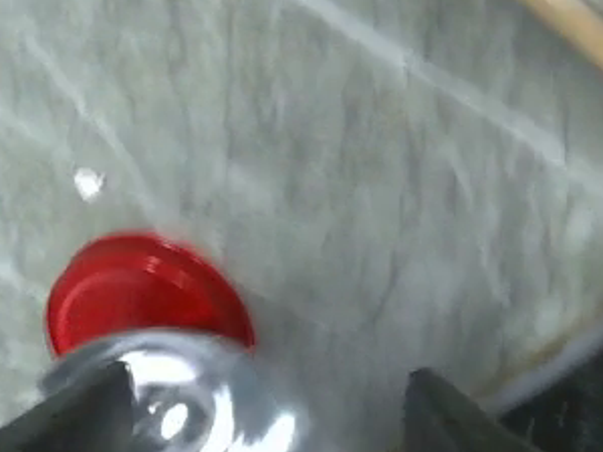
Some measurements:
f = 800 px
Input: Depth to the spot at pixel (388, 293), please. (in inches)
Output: approx. 8.5 inches
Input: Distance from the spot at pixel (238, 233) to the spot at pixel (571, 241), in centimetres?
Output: approx. 8.8 centimetres
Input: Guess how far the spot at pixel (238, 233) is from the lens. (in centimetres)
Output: approx. 22.2 centimetres
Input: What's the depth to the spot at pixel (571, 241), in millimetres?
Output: approx. 197 millimetres
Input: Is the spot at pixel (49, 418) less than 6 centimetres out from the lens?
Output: no
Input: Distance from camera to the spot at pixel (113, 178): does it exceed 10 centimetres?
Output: yes
